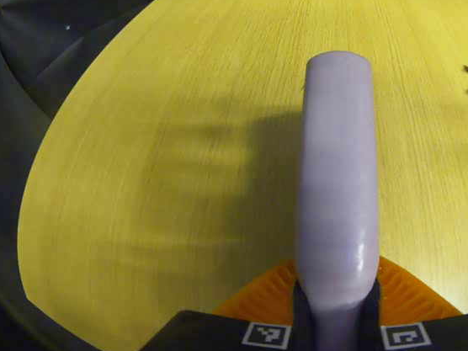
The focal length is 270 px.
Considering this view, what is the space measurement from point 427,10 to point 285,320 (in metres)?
0.461

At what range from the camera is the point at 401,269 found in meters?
0.106

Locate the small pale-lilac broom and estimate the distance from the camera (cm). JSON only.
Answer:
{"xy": [337, 165], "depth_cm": 10.5}

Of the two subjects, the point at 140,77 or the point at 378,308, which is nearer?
the point at 378,308

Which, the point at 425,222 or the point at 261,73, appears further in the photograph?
the point at 261,73

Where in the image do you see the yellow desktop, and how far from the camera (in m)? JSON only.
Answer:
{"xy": [165, 165], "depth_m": 0.232}

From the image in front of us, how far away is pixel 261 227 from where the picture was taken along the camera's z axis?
19.1 cm

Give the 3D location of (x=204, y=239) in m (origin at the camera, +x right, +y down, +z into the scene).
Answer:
(-0.025, 0.053, 0.197)

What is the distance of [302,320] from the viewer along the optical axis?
0.088 meters

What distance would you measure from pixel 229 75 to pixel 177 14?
20.7cm

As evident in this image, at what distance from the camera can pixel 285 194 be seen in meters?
0.197

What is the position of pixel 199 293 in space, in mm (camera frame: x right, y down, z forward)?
(-32, 97, 182)

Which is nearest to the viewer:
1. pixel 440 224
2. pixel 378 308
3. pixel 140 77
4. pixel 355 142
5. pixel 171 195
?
pixel 378 308

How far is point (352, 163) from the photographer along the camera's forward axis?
0.341 ft

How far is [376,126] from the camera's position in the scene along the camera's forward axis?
20.0cm

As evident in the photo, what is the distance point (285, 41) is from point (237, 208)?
0.710 ft

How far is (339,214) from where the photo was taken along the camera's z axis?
0.332ft

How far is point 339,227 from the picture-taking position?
10.0cm

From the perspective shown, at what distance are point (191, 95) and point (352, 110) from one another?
0.189 meters
